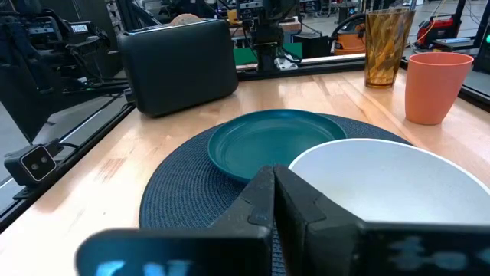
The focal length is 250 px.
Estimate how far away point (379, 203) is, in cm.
24.5
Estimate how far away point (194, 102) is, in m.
0.578
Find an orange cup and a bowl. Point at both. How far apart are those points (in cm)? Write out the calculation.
Orange cup: at (438, 69), depth: about 35.5 cm
Bowl: at (395, 184), depth: about 24.7 cm
Gap across the image: about 19.4 cm
Depth gap = 35.5 - 24.7 = 10.8 cm
Straight-line distance = sqrt(gap across the image^2 + depth gap^2) = sqrt(19.4^2 + 10.8^2) = 22.2 cm
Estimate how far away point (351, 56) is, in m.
0.768
